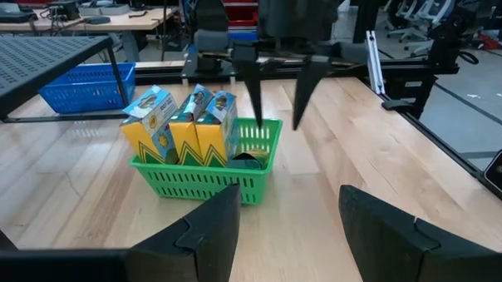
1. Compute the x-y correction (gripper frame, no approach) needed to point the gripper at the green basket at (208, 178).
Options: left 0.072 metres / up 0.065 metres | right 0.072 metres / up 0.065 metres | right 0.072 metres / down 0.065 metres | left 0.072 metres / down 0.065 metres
left 0.072 metres / down 0.065 metres
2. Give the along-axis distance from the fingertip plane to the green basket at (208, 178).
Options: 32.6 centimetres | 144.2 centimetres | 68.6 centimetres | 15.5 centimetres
15.5 centimetres
